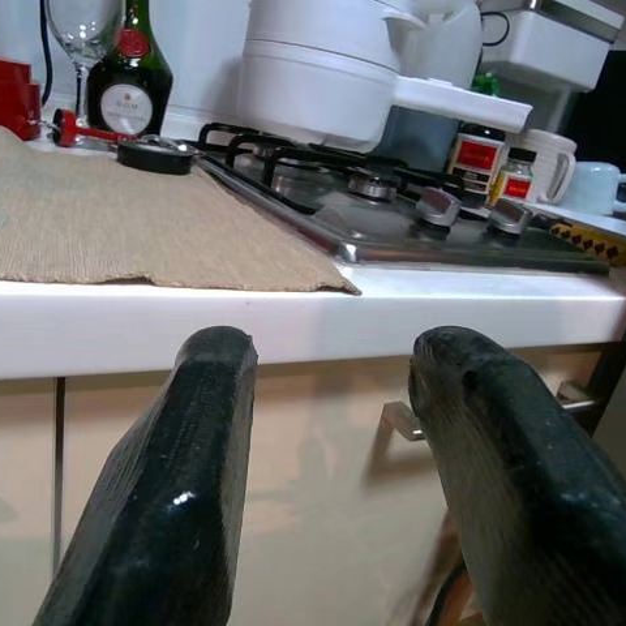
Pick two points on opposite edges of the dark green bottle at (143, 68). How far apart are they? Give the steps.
Real span ~ 8.3 cm
Edge pixels: (101, 59), (171, 75)
Span in pixels = sqrt((171 - 101)**2 + (75 - 59)**2) = 72 px
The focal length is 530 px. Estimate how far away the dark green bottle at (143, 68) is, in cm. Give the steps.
Distance = focal length * real span / span in pixels = 530 * 8.3 / 72 = 61.1 cm
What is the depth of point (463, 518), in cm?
8.0
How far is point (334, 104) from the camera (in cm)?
59.4
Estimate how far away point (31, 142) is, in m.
0.51
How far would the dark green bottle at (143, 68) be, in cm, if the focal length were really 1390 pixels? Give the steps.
Distance = focal length * real span / span in pixels = 1390 * 8.3 / 72 = 160.2 cm
